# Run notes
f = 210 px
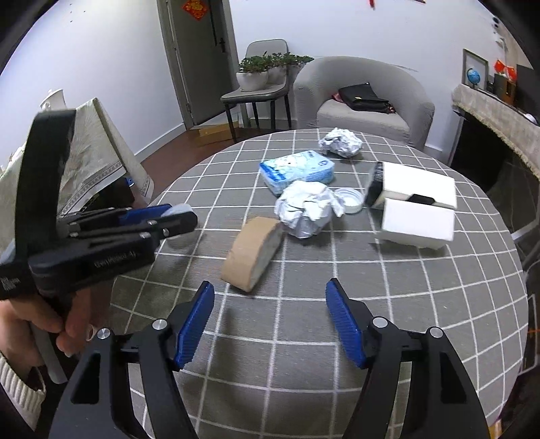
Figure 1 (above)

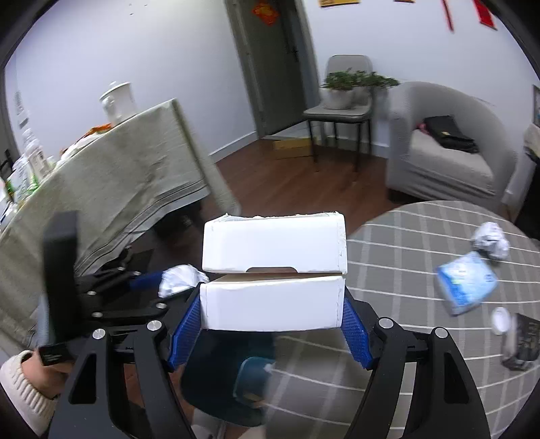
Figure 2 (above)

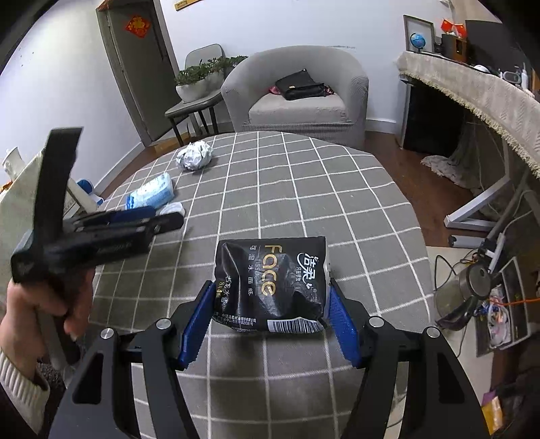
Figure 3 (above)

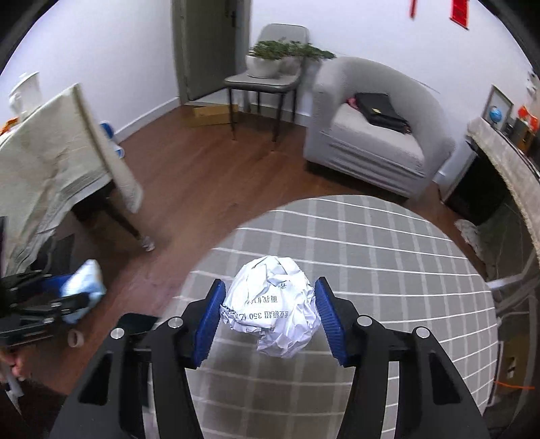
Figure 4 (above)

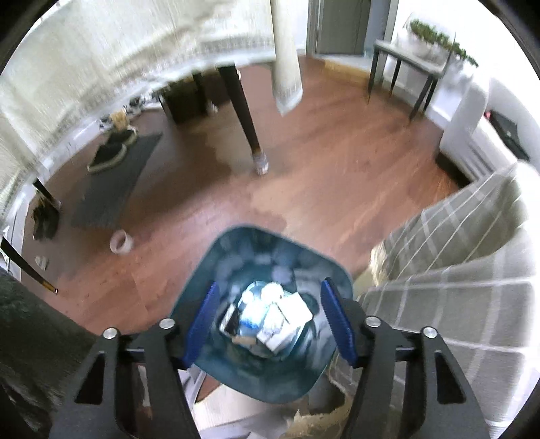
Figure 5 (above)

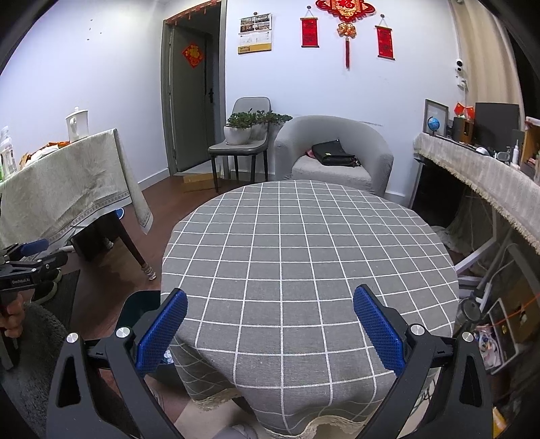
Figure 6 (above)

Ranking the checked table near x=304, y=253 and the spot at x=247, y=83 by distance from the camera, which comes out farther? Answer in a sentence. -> The spot at x=247, y=83 is further away.
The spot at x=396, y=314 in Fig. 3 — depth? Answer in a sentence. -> It's roughly 118 mm from the lens.
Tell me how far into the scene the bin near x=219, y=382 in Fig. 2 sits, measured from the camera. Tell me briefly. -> Somewhere near 491 mm.
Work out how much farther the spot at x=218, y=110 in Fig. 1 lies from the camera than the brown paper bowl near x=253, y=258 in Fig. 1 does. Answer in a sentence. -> Depth difference is 2264 mm.
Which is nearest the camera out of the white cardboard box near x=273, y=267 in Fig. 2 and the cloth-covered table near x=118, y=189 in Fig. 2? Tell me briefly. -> The white cardboard box.
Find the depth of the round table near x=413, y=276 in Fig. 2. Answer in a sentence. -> I'd estimate 180 mm.
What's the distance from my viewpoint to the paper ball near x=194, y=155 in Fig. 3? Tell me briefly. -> Looks like 266 mm.
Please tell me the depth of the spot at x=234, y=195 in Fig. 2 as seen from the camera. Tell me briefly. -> About 1399 mm.
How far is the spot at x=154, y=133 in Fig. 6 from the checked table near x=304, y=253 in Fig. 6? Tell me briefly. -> Roughly 2410 mm.
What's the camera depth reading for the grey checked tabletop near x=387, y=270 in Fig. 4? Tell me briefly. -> Somewhere near 219 mm.
